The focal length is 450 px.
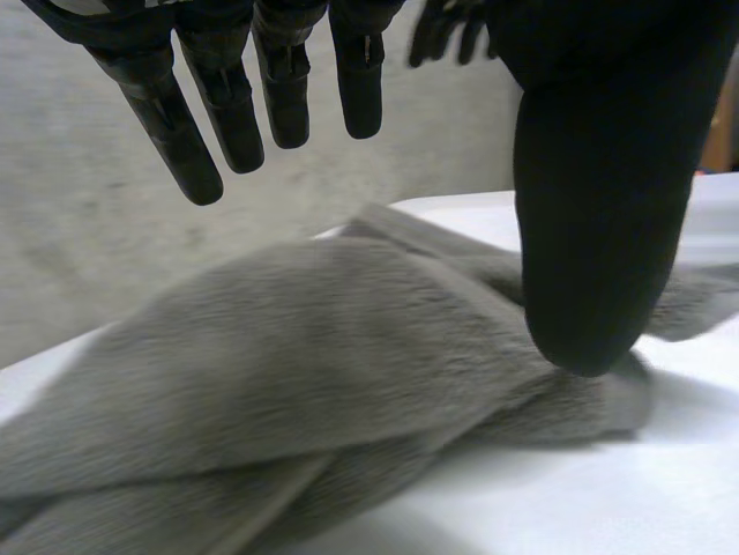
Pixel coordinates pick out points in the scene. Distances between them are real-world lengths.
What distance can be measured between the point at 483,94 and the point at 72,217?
3.074ft

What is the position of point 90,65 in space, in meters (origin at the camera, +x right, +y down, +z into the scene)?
(-0.355, -0.274, 0.569)

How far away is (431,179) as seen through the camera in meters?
1.014

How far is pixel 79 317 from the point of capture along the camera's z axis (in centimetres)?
57.9

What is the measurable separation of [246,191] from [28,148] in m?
0.281

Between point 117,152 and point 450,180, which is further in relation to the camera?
point 450,180

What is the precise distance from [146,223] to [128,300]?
0.353ft

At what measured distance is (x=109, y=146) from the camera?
589mm

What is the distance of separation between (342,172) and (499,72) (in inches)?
23.84

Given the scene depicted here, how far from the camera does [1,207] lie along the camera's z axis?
520mm

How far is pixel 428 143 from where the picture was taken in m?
1.000

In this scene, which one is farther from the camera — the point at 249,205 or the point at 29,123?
the point at 249,205

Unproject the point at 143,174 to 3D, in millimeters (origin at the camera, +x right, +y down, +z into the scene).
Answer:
(-311, -147, 619)

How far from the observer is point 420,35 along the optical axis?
32.8 centimetres

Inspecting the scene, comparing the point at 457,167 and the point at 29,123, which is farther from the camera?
the point at 457,167

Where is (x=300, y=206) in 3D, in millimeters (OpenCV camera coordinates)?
(-122, -131, 790)

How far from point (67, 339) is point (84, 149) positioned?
0.242 meters

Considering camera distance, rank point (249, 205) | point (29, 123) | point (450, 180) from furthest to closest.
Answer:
point (450, 180) > point (249, 205) > point (29, 123)

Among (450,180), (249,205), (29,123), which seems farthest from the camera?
(450,180)

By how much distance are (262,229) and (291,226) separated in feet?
0.181

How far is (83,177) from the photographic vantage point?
57.3 cm

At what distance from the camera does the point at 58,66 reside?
21.50 inches

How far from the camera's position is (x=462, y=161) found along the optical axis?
3.555 feet
